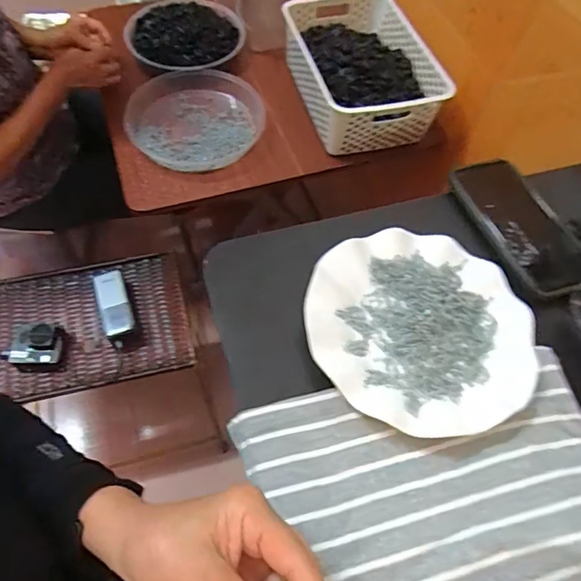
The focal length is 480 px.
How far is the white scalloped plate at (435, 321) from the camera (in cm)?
40.7
